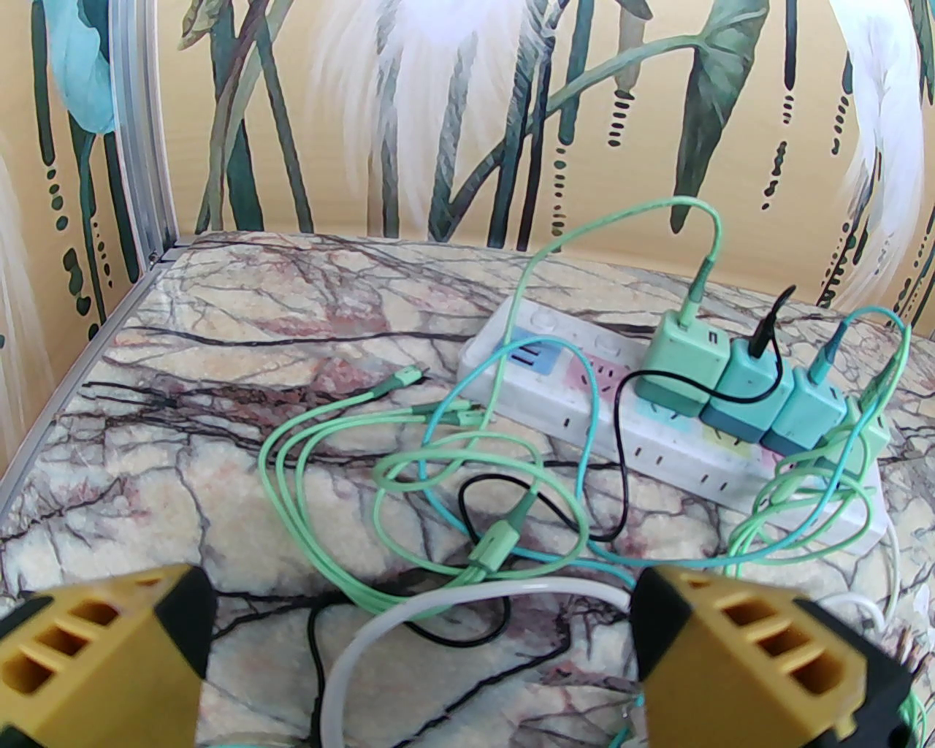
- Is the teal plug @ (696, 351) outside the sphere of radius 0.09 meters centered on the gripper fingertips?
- Yes.
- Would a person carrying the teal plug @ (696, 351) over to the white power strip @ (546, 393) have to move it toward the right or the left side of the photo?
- Left.
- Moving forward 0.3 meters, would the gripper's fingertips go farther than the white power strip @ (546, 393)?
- Yes.
